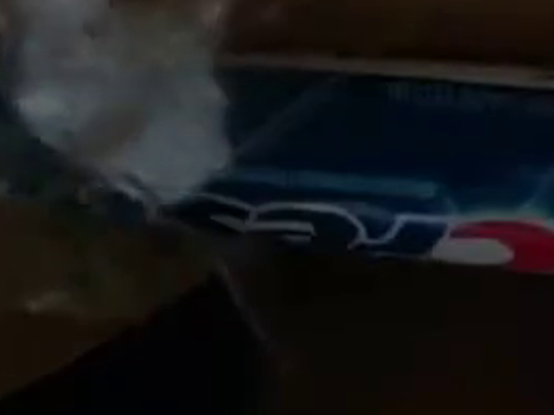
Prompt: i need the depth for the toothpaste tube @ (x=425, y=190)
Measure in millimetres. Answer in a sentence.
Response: That's 85 mm.

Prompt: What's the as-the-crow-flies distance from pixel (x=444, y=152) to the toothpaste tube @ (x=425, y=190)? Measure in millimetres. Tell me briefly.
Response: Straight line: 5 mm.

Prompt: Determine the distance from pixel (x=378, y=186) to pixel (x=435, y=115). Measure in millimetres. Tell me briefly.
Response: Somewhere around 12 mm.

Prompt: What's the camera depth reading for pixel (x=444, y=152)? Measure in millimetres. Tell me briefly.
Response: Close to 84 mm.

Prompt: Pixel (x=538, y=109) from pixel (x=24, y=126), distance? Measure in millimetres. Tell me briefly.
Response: Somewhere around 71 mm.

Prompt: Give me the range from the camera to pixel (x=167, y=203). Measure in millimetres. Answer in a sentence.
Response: It's 95 mm away.

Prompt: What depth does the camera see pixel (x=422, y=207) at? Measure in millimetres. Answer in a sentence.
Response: The depth is 86 mm.

